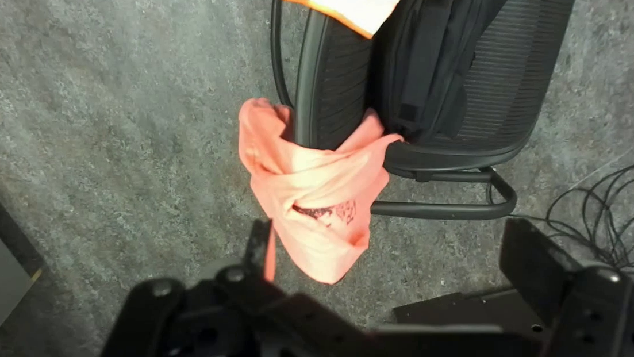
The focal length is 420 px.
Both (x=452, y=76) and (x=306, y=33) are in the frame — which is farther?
(x=452, y=76)

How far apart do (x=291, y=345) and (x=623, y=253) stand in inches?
86.41

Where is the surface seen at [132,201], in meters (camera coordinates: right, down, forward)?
(-0.668, 0.083, 1.503)

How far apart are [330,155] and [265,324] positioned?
1.203 ft

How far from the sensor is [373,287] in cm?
176.1

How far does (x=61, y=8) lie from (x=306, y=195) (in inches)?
46.71

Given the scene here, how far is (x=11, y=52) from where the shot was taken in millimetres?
1255

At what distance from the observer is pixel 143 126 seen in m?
1.387

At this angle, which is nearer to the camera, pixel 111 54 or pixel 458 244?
pixel 111 54

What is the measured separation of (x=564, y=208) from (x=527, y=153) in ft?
1.035

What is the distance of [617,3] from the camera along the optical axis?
1.386m

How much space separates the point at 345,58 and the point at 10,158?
143.7 cm

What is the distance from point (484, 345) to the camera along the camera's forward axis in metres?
0.092

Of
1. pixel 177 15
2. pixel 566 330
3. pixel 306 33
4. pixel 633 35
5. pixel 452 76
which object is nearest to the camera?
pixel 566 330

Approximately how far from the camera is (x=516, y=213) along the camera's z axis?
1.701 metres

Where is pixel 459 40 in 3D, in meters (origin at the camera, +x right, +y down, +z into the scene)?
(0.190, -0.185, 0.572)

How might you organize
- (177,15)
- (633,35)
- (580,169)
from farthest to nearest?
(580,169) → (633,35) → (177,15)

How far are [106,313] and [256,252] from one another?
6.155 ft

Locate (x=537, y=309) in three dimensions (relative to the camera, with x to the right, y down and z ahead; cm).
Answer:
(7.0, 4.2, 13.7)

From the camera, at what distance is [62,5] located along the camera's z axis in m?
1.214

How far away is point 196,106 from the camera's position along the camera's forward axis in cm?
137.3

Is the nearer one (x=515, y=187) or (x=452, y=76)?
(x=452, y=76)

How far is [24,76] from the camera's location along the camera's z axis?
128.9 cm
